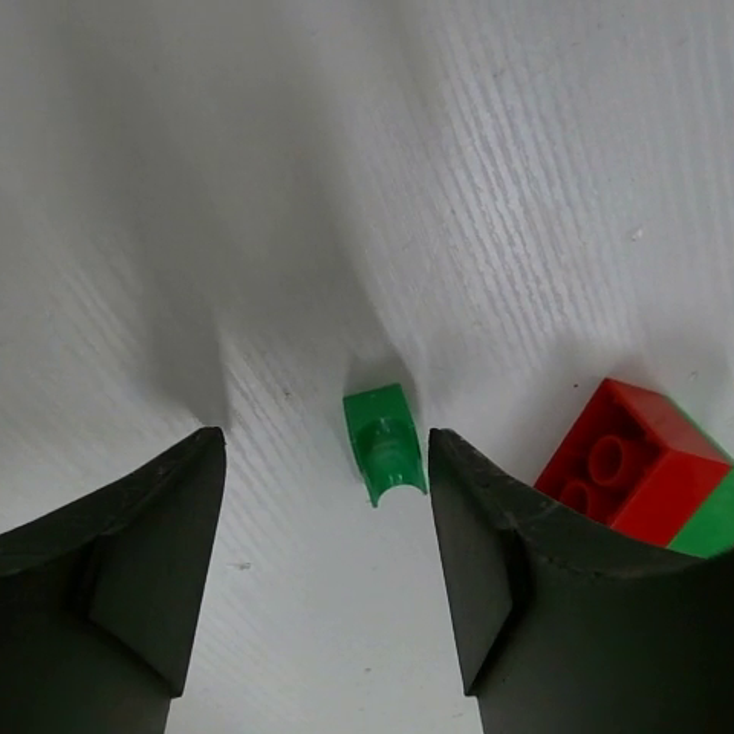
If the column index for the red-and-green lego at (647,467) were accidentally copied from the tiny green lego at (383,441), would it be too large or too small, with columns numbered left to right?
Too small
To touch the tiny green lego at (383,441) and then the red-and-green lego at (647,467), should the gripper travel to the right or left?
Right
